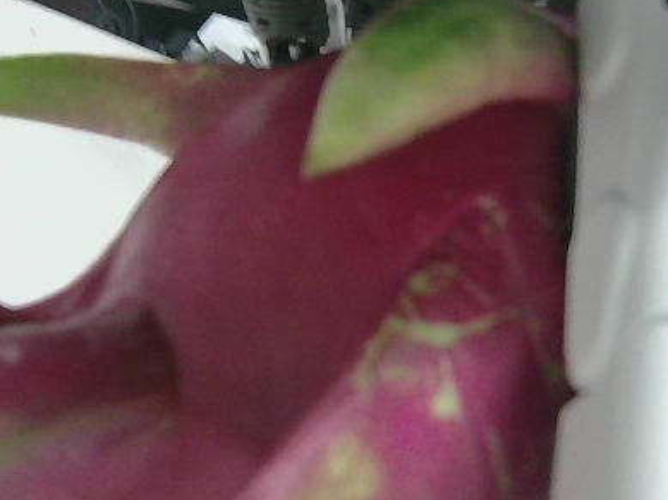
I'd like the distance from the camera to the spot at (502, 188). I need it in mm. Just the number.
81
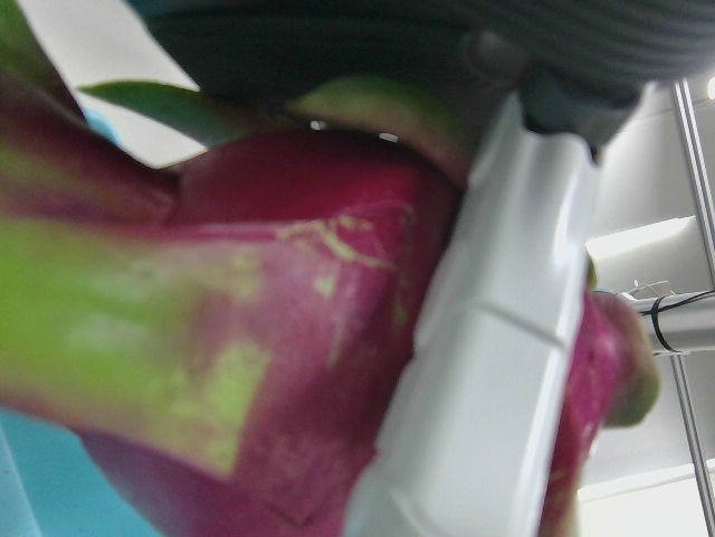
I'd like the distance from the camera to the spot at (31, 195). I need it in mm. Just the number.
77
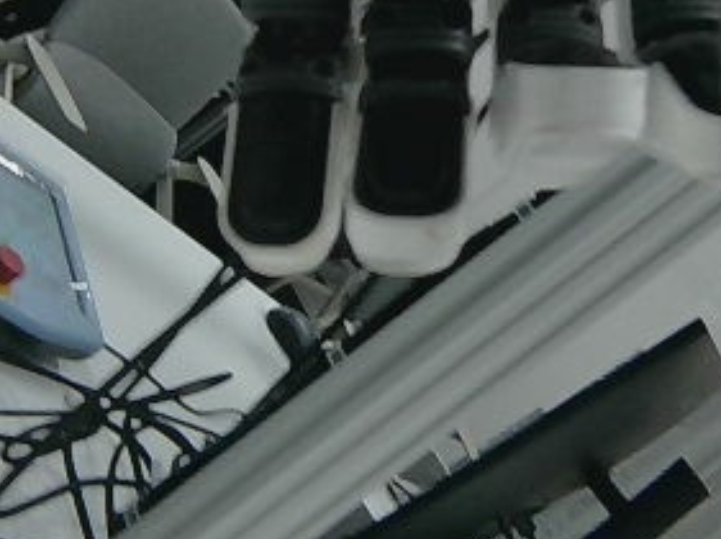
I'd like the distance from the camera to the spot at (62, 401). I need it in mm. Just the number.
910
